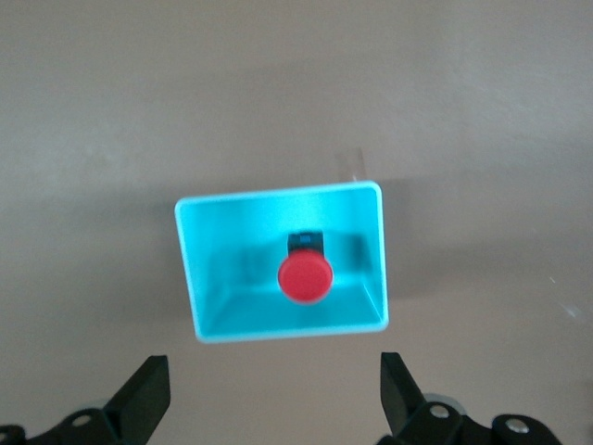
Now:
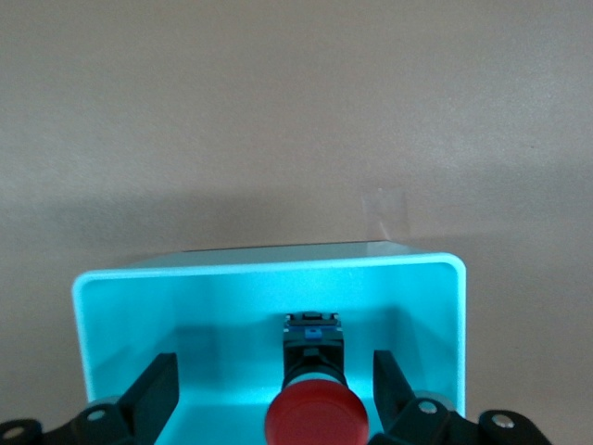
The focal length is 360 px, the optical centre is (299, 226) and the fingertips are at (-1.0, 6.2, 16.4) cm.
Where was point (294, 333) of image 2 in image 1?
[293, 237]
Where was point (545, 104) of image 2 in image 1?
[449, 91]
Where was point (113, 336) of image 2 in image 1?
[195, 240]
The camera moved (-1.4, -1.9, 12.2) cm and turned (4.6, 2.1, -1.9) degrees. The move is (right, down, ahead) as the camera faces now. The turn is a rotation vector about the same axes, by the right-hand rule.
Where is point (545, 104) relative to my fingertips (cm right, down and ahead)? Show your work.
Match in image 1: (449, 91)
Lens distortion: small
With the camera's turn undone = (449, 91) rotated by (-4.6, -2.1, 1.9) degrees = (434, 129)
Parallax in x = 434 − 545 = -111 px
Pixels from centre = 434 − 299 = 135 px
Depth = (focal length × move right − pixels from centre × move ahead) / parallax = (360 × (-1.4) − 135 × 12.2) / (-111) = (-504 − 1647) / (-111) = -2151 / (-111) = 19.4 cm
Right of the camera ≈ 13.4 cm
Down from the camera ≈ -6.7 cm
From the fingertips = (right, down, depth) − fingertips = (13.4, -6.7, 19.4) − (-1.0, 6.2, 16.4) = (14.4, -12.9, 3.0) cm
Between the fingers? no
